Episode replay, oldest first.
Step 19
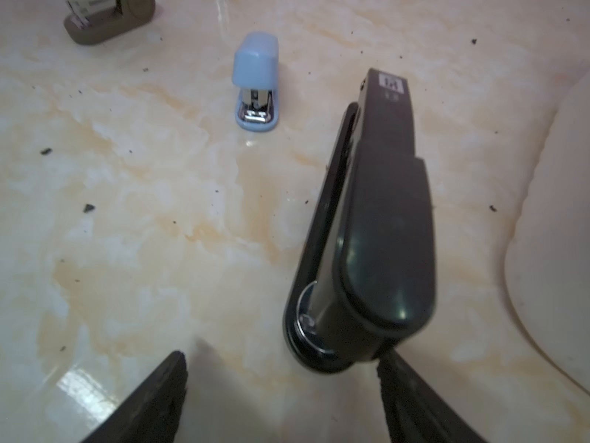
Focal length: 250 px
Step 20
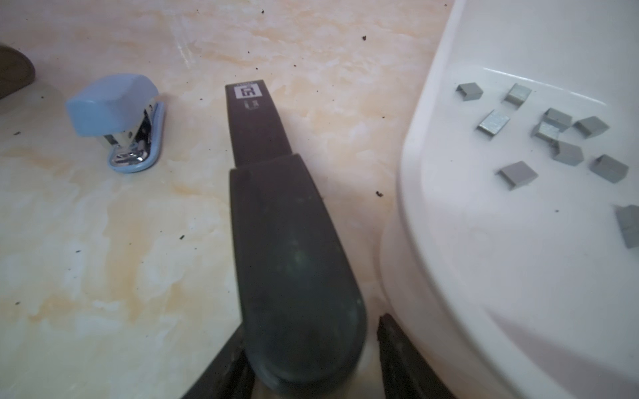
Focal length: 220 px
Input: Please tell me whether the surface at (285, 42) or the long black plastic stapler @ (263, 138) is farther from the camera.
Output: The surface at (285, 42)
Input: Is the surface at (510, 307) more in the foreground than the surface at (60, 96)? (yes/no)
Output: Yes
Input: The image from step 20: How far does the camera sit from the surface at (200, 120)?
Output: 0.163m
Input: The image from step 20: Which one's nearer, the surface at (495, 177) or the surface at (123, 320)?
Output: The surface at (123, 320)
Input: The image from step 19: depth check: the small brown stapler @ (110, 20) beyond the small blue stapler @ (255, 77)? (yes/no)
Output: Yes
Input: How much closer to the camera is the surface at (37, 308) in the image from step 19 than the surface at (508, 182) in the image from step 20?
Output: 0.039m
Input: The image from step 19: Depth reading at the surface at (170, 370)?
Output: 0.079m
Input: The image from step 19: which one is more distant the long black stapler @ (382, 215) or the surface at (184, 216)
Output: The surface at (184, 216)
